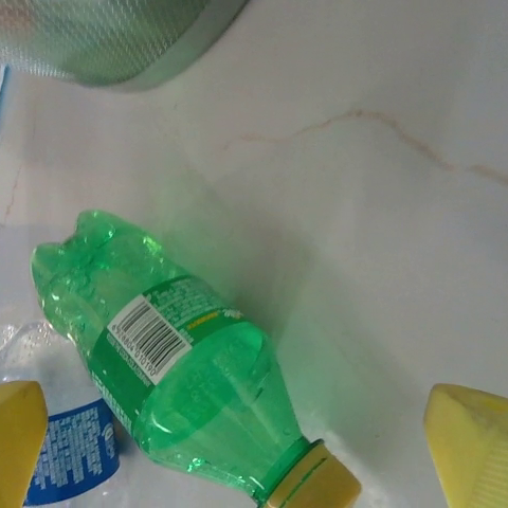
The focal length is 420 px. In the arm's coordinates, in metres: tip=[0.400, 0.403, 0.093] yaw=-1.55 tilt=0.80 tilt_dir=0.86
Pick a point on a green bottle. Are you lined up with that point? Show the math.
Green bottle: pixel (171, 379)
Spot straight below the gripper: (356, 351)
Error right in the picture ~ -0.038 m
Error up in the picture ~ -0.005 m
Picture right, in the arm's axes = (cos(yaw), sin(yaw)) = (cos(-1.55), sin(-1.55)) = (0.021, -1.000)
Picture up, in the arm's axes = (-sin(yaw), cos(yaw)) = (1.000, 0.021)
Move = error right * picture right + error up * picture up = -0.038 * (0.021, -1.000) + (-0.005) * (1.000, 0.021) = (-0.006, 0.038) m
New position = tip + move = (0.400, 0.403) + (-0.006, 0.038) = (0.394, 0.441) m
Length of the move = sqrt((-0.006)**2 + 0.038**2) = 0.038 m
Lined up (within 0.02 m)? 0.038 >= 0.02, so no
